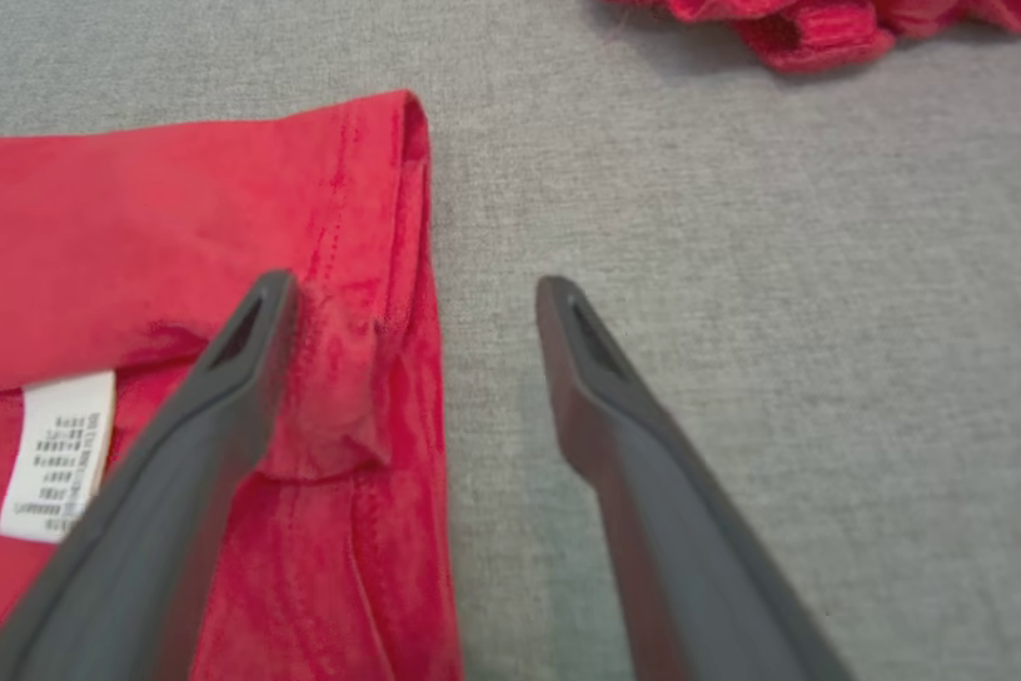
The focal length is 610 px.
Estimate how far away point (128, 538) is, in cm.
6.2
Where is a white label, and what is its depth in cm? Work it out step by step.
Pixel: (66, 432)
Edge pixels: (43, 540), (74, 377)
Span in the image = √((74 - 43)² + (540 - 377)²) = 166 px
True span ≈ 3.1 cm
Distance = focal length × true span / span in the image = 610 × 3.1 / 166 = 11.4 cm
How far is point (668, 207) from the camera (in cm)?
14.6
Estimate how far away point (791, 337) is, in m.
0.126
